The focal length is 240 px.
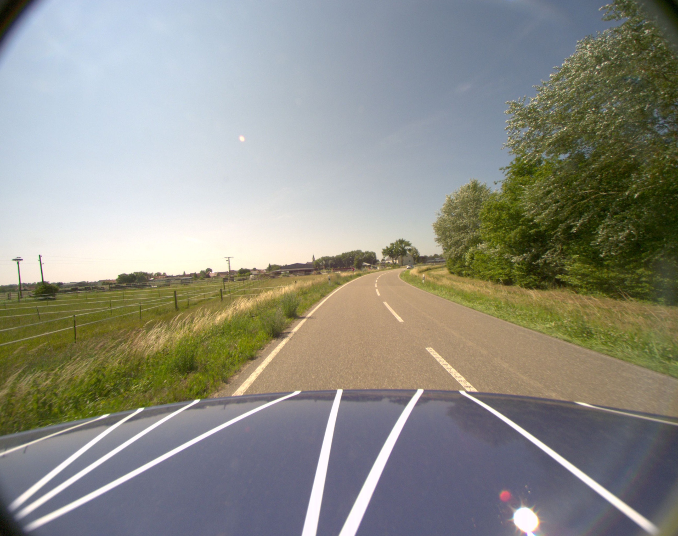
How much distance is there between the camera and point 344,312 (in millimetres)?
8769

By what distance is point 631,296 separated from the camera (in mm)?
11650

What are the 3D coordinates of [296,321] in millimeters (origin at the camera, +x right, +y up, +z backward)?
(-1387, -1595, -7526)

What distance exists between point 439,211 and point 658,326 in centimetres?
3085

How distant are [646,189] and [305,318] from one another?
15.7 metres

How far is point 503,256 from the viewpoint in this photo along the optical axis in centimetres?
2065

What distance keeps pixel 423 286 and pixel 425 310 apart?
8.33 metres

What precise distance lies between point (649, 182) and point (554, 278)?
833 centimetres

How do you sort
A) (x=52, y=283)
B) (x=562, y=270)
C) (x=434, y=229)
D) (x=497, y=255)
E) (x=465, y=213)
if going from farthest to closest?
(x=52, y=283) > (x=434, y=229) > (x=465, y=213) > (x=497, y=255) > (x=562, y=270)

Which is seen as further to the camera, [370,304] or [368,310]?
[370,304]

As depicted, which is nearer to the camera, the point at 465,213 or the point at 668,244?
the point at 668,244

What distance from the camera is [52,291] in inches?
2041

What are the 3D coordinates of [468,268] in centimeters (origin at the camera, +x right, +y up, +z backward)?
(1757, 28, -3261)

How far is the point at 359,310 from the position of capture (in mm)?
9174

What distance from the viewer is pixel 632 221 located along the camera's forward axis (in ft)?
38.5

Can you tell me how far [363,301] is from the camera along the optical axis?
1155cm

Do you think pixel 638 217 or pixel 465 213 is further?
pixel 465 213

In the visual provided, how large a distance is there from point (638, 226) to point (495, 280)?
577 inches

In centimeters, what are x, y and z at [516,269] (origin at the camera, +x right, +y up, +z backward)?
(1417, 9, -1917)

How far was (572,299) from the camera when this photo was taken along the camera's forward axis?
14.0m

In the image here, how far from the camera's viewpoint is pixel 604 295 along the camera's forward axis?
12.8m

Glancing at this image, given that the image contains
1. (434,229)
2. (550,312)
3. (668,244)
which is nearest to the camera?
(550,312)

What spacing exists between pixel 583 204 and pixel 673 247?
4.41 m
